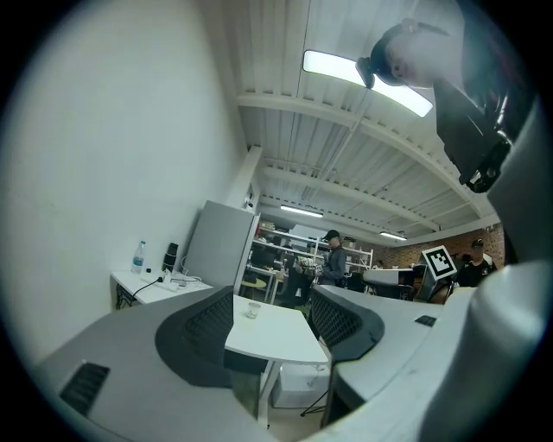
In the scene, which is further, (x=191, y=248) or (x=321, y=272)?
(x=321, y=272)

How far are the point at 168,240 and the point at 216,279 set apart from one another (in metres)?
0.535

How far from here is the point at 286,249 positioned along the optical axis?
137.14 inches

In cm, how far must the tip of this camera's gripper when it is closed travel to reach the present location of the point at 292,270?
246.1

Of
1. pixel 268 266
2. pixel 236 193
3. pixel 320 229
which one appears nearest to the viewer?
pixel 236 193

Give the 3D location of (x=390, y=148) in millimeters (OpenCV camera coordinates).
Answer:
(1715, -1059, 1441)

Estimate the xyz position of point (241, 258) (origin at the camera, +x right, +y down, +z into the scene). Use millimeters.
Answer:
(-313, 355, 1141)

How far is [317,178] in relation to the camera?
2.677m

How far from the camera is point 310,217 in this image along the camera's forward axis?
416.4 centimetres

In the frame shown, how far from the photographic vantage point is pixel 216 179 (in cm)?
145.3

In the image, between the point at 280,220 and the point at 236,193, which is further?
the point at 280,220

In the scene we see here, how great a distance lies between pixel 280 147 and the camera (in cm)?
214.8

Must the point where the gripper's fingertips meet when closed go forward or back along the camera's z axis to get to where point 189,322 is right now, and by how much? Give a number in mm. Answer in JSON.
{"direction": "back", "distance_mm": 65}

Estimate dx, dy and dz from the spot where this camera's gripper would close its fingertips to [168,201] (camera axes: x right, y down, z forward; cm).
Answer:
(-83.3, -19.3, 73.2)

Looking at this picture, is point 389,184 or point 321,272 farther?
point 389,184

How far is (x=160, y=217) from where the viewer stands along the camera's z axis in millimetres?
785

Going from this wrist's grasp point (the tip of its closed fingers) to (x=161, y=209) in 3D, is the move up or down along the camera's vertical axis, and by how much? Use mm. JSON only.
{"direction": "up", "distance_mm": 129}

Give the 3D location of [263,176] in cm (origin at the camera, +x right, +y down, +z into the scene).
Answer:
(-27.4, -97.8, 287.8)

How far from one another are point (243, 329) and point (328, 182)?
9.263ft

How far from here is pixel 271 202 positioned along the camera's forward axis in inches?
164.10

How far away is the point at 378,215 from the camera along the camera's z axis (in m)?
3.274

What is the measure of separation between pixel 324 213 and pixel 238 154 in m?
3.149

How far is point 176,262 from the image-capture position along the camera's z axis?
3.379ft

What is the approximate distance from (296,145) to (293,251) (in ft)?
8.329

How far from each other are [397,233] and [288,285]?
4240 mm

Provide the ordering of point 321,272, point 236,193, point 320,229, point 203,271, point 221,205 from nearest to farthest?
1. point 203,271
2. point 221,205
3. point 321,272
4. point 236,193
5. point 320,229

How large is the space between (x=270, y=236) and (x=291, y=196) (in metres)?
1.475
